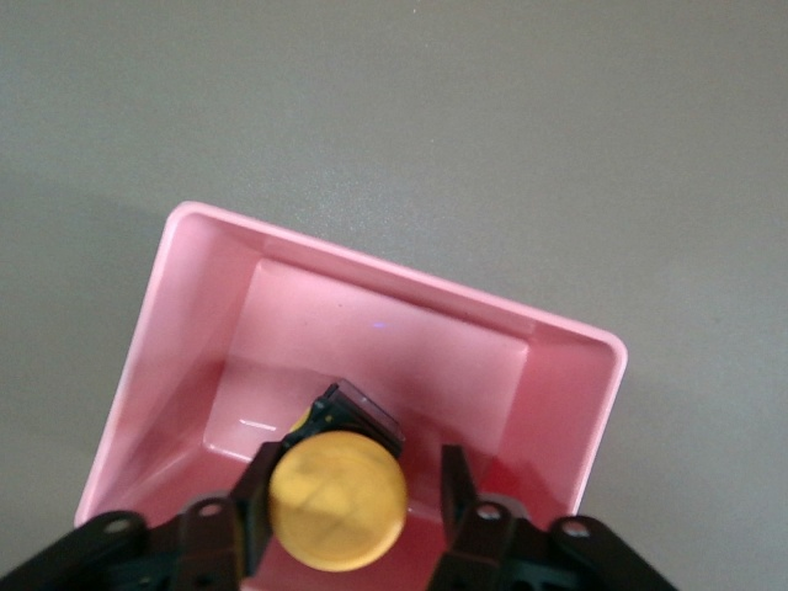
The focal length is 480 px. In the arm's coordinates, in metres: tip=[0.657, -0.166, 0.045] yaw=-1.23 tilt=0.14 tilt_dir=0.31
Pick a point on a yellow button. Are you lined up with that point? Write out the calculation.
Yellow button: at (339, 495)
Going straight down, the gripper lands at: (365, 470)
Error right in the picture ~ -0.006 m
Error up in the picture ~ 0.003 m
Picture right, in the arm's axes = (cos(yaw), sin(yaw)) = (cos(-1.23), sin(-1.23)) = (0.334, -0.942)
Picture up, in the arm's axes = (-sin(yaw), cos(yaw)) = (0.942, 0.334)
Move = error right * picture right + error up * picture up = -0.006 * (0.334, -0.942) + 0.003 * (0.942, 0.334) = (0.001, 0.007) m
Target = tip + move = (0.657, -0.166) + (0.001, 0.007) = (0.658, -0.159) m
Length of the move = sqrt(0.001**2 + 0.007**2) = 0.007 m
Lined up (within 0.02 m)? 0.007 < 0.02, so yes
